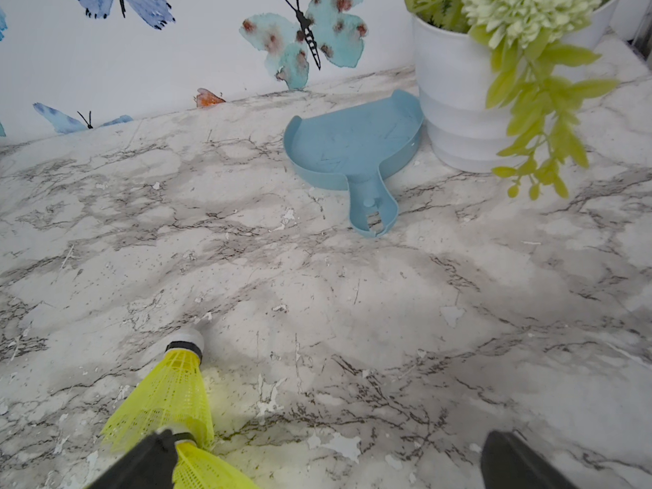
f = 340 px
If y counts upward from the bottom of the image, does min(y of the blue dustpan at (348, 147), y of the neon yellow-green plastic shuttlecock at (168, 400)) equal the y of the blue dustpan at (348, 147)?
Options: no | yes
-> no
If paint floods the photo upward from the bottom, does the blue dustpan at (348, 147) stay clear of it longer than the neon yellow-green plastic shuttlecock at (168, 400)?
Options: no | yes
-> yes
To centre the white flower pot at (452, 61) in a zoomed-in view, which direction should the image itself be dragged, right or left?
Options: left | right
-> left
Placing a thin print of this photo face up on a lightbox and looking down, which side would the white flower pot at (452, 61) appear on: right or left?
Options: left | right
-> right
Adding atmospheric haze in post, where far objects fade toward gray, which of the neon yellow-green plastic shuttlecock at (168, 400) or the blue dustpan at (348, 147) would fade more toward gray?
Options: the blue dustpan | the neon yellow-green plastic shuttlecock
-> the blue dustpan
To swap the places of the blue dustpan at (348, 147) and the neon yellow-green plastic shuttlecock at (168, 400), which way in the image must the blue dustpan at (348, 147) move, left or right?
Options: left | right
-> left
